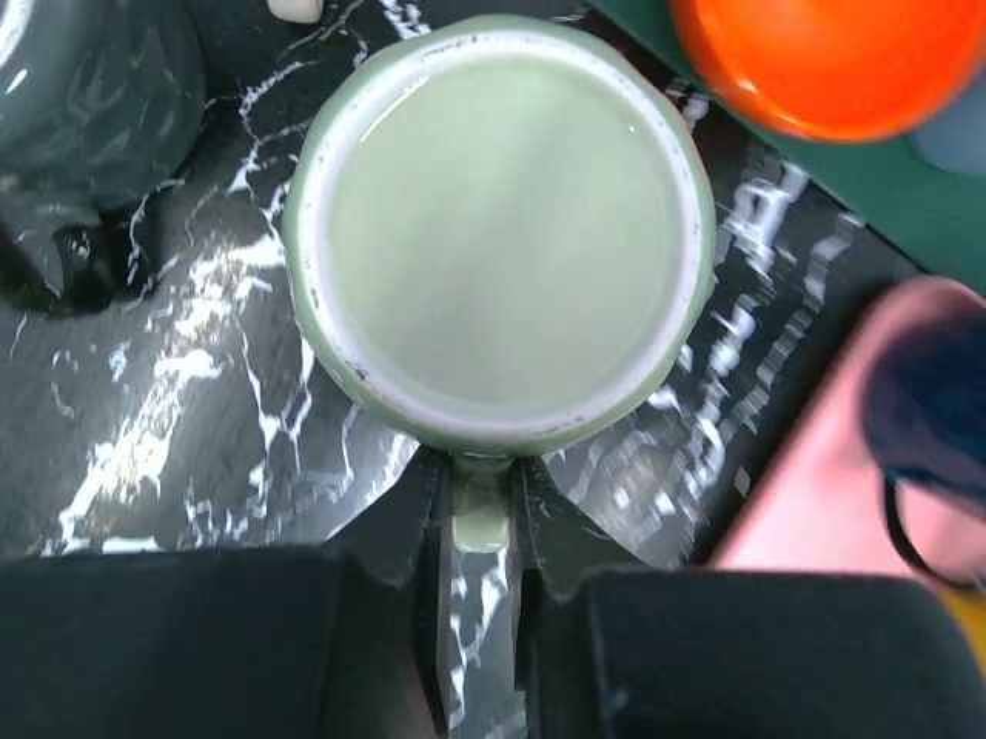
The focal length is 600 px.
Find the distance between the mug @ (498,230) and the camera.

The mug @ (498,230) sits about 4.1 in away.

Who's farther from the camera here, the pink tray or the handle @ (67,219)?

I'd go with the pink tray.

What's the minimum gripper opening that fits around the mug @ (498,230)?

About 3.1 in across.

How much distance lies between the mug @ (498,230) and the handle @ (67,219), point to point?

About 6.1 in, straight-line.

